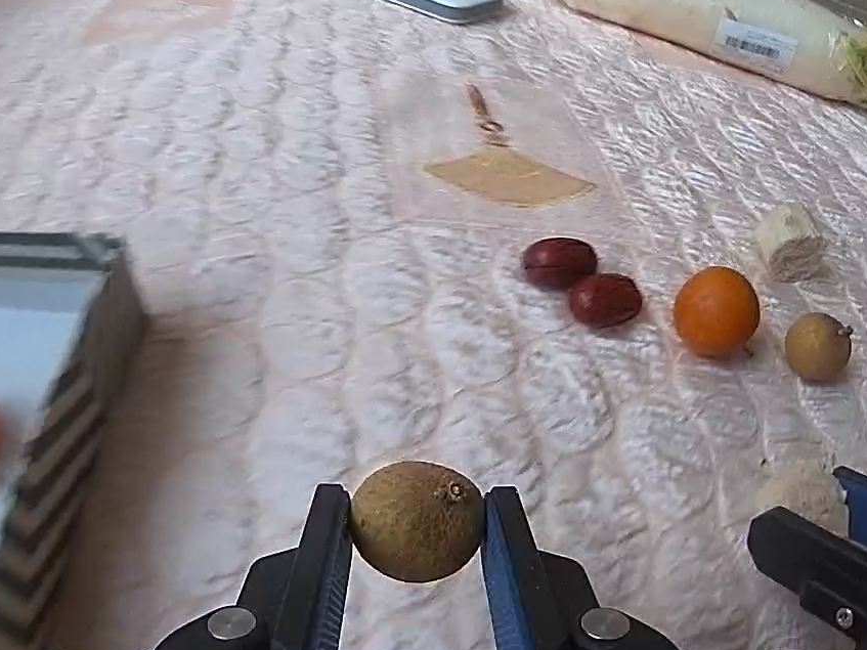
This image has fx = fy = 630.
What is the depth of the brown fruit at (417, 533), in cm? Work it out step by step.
Actual size ≈ 2.3 cm
Endpoints: (417, 461), (417, 583)
Size in the image = 583 - 461 = 122 px
Depth = focal length · actual size / size in the image = 630 · 2.3 / 122 = 11.9 cm
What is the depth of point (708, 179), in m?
0.287
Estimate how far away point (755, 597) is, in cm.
15.8
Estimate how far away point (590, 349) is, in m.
0.213
